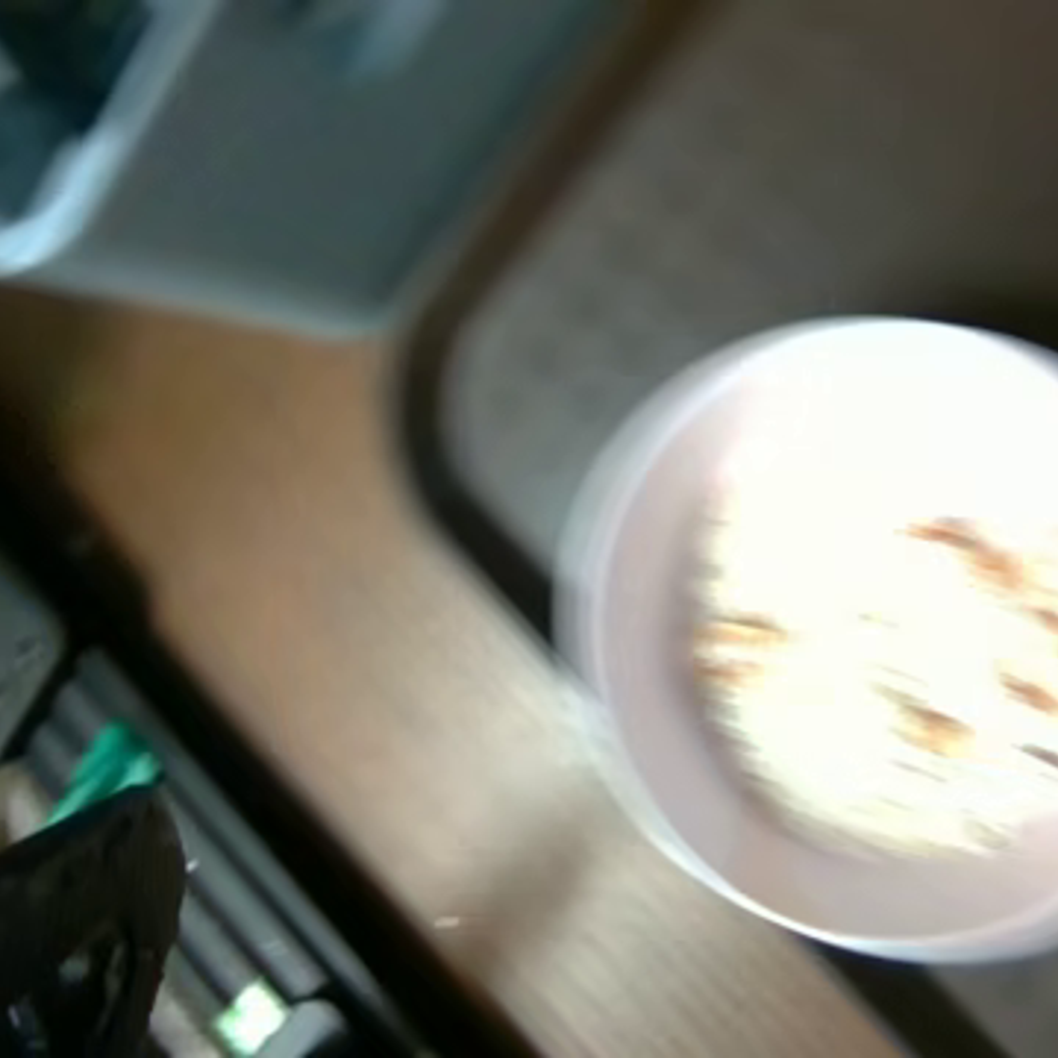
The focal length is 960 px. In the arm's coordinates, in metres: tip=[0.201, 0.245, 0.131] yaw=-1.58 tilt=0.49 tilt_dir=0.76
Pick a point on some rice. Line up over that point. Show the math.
Rice: at (886, 662)
Spot straight below the gripper: (834, 638)
Gap right in the picture ≈ 0.011 m
Gap up in the picture ≈ -0.005 m
Picture right, in the arm's axes = (cos(yaw), sin(yaw)) = (cos(-1.58), sin(-1.58)) = (-0.009, -1.000)
Picture up, in the arm's axes = (-sin(yaw), cos(yaw)) = (1.000, -0.009)
Move = gap right * picture right + gap up * picture up = 0.011 * (-0.009, -1.000) + (-0.005) * (1.000, -0.009) = (-0.005, -0.011) m
Goal = tip + move = (0.201, 0.245) + (-0.005, -0.011) = (0.196, 0.234) m
Distance to move = sqrt((-0.005)^2 + (-0.011)^2) = 0.012 m
Lined up already (within 0.02 m)? 0.012 < 0.02, so yes
